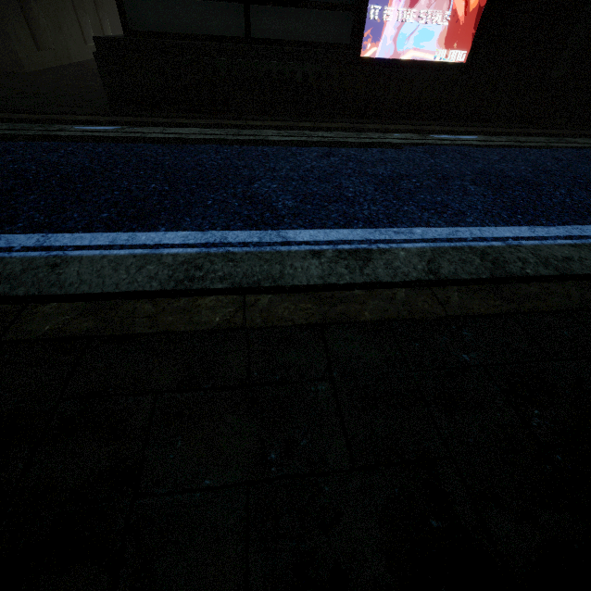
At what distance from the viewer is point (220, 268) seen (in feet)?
6.93

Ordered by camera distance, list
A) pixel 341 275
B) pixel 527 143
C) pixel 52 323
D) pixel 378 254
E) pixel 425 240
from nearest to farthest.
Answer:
pixel 52 323
pixel 341 275
pixel 378 254
pixel 425 240
pixel 527 143

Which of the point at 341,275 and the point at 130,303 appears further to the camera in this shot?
the point at 341,275

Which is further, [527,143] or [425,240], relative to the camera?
[527,143]

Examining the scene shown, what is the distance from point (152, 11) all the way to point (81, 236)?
4807 mm

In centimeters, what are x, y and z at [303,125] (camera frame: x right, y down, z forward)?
(14, -303, 528)

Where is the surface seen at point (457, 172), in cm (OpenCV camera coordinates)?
(212, -161, 389)

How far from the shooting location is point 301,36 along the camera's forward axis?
17.0 ft

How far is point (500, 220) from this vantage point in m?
2.90

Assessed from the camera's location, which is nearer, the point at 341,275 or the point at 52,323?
the point at 52,323

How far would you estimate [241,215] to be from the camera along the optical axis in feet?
8.88

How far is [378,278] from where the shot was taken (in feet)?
7.09

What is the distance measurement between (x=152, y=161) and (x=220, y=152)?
0.89 metres

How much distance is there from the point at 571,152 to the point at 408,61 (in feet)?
10.3

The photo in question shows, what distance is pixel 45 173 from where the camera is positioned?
10.4 feet

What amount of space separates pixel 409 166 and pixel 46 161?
446cm

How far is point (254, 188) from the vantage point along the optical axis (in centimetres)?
317

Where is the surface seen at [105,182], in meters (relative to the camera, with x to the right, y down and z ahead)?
(-1.98, -1.17, 3.08)

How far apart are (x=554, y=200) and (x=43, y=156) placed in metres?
6.00

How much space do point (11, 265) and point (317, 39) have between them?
5.85 m

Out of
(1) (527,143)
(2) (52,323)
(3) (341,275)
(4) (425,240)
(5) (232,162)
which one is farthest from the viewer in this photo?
(1) (527,143)

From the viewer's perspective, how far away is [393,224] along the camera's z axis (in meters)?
2.73

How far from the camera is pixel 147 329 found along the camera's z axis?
163cm
